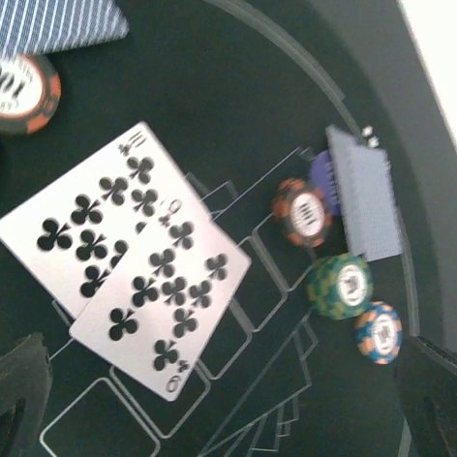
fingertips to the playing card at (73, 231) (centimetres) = 9.8
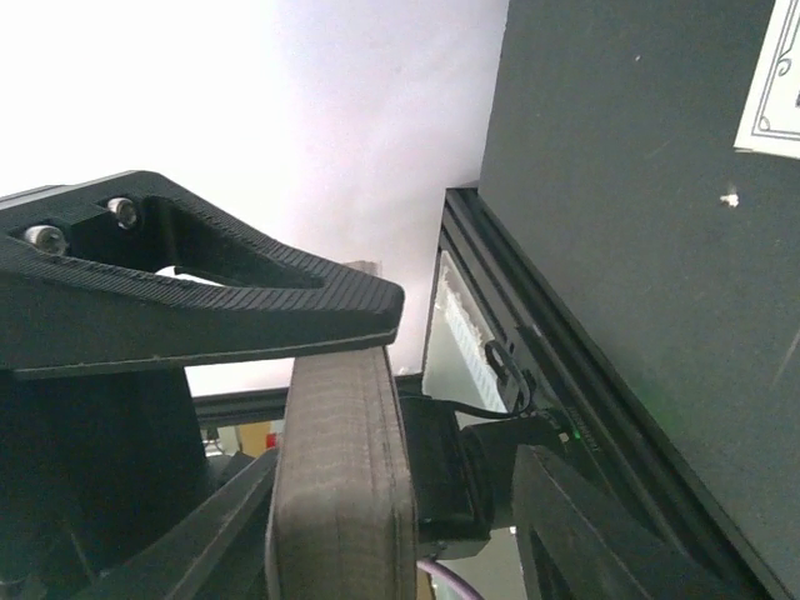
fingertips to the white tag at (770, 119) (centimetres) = 15.5
